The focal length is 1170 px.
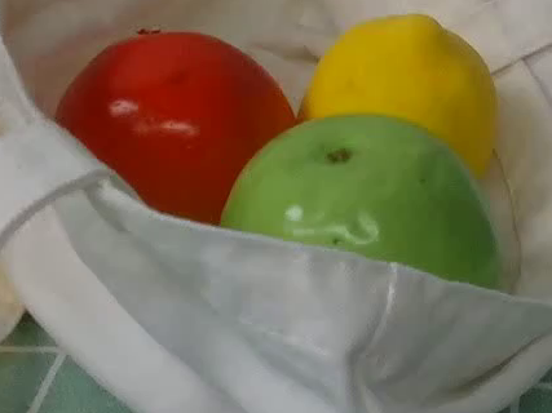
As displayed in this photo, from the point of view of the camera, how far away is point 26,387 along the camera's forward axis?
378 millimetres

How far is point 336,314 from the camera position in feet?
0.970

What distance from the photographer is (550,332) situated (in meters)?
0.342

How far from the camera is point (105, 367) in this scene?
35.6cm

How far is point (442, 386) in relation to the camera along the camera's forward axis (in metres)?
0.323

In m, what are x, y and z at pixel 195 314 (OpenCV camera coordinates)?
(-0.022, 0.029, 0.322)

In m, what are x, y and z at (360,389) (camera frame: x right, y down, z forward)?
(0.022, 0.047, 0.303)

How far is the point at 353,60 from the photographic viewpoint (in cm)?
39.2

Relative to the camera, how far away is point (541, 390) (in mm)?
367

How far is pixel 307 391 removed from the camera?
308mm

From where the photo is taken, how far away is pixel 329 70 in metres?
0.396

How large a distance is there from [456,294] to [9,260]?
15.7cm

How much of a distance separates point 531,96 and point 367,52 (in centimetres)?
7.2

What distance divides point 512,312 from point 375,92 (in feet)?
0.322

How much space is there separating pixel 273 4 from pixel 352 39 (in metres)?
0.062

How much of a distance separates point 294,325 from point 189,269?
31 millimetres

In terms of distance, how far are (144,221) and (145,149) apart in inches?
2.52

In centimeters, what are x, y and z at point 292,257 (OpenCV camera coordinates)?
(0.4, 1.3, 29.4)
